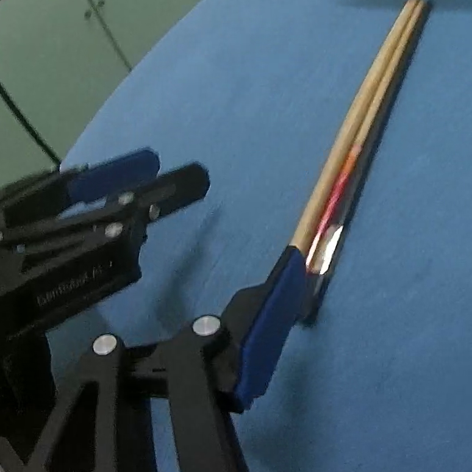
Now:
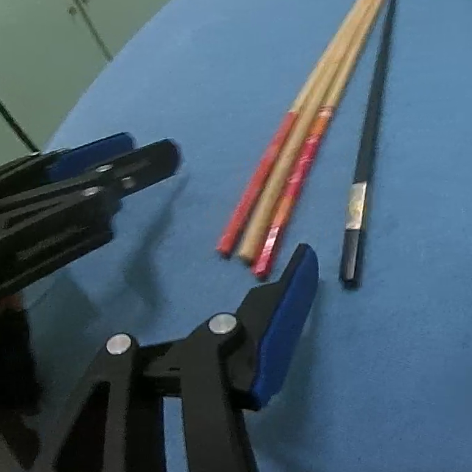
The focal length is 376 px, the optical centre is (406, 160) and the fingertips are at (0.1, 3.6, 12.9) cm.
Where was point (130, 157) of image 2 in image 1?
[154, 184]
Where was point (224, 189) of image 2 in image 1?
[256, 224]
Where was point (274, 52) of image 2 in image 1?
[302, 75]
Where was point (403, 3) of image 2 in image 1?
[433, 25]
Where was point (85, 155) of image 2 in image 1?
[106, 174]
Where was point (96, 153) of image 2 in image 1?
[118, 174]
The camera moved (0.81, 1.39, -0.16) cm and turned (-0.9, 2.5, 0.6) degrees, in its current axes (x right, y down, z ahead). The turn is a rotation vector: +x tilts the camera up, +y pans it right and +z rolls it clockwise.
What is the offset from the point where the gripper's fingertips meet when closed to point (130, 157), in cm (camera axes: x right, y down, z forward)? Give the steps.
Match in image 1: (154, 184)
Lens distortion: too large to triangulate
Estimated depth ≈ 13.6 cm
Right of the camera ≈ -12.5 cm
Down from the camera ≈ -0.1 cm
Offset = (right, down, depth) - fingertips = (-12.5, -0.1, 13.6) - (0.1, 3.6, 12.9) = (-12.6, -3.7, 0.7) cm
Between the fingers? no
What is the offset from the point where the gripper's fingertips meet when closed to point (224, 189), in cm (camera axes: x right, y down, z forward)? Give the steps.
Match in image 1: (256, 224)
Lens distortion: noticeable, but triangulation still works here
Corrected for the turn = (256, 224) rotated by (0.9, -2.5, -0.6) degrees = (238, 221)
Disparity in y = 221 - 189 = 32 px
Pixels from centre = 221 - 160 = 61 px
Depth = (focal length × move down - pixels from centre × move ahead) / disparity = (376 × 1.39 - 61 × (-0.16)) / 32 = (522.64 - (-9.76)) / 32 = 532.4 / 32 = 16.6 cm
Right of the camera ≈ -8.8 cm
Down from the camera ≈ 1.4 cm
Offset = (right, down, depth) - fingertips = (-8.8, 1.4, 16.6) - (0.1, 3.6, 12.9) = (-8.9, -2.2, 3.7) cm
Between the fingers? no
